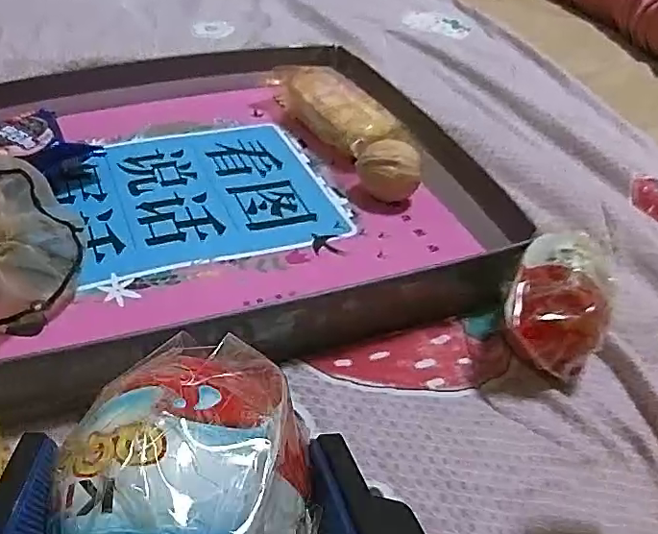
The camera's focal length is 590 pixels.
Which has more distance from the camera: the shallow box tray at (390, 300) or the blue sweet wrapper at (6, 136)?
The blue sweet wrapper.
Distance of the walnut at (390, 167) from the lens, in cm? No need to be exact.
~31 cm.
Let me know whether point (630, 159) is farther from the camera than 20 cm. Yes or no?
Yes.
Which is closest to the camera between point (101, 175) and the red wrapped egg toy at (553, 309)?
The red wrapped egg toy at (553, 309).
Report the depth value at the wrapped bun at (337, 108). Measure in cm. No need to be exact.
~35 cm.
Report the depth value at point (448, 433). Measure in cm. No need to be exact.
~22 cm.
